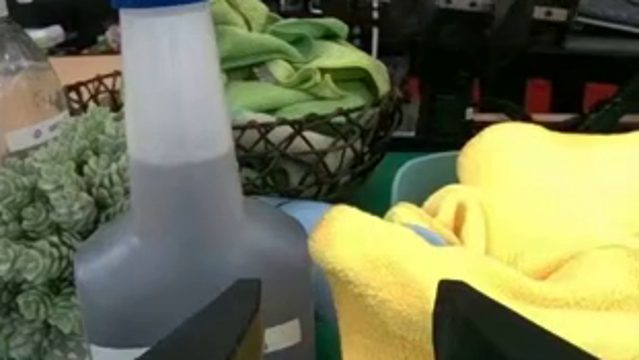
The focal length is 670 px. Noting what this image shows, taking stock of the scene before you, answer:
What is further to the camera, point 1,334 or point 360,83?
point 360,83

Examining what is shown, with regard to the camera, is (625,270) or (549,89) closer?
(625,270)

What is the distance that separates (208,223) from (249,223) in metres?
0.020

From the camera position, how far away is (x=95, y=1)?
2329mm

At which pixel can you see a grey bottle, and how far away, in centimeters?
(185, 237), 22.7 centimeters

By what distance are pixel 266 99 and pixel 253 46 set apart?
44 millimetres

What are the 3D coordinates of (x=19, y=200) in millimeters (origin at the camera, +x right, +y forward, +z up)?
(-147, 314, -10)

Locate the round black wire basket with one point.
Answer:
(307, 155)

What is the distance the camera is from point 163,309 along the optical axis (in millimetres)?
226

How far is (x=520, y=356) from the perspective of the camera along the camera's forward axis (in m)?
0.078

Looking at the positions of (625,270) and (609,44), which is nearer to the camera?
(625,270)

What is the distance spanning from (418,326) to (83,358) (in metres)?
0.195

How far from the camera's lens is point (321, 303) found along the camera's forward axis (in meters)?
0.263

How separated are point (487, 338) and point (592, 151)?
10.22 inches

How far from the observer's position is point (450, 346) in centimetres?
9.6

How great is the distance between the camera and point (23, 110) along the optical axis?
1.299 feet

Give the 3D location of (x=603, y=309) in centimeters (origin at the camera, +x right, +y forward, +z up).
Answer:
(8.3, 20.0, -3.8)

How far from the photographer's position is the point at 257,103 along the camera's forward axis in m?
0.516

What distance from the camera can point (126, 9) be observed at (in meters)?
0.213

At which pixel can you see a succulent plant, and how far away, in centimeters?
(29,237), 31.0 centimeters
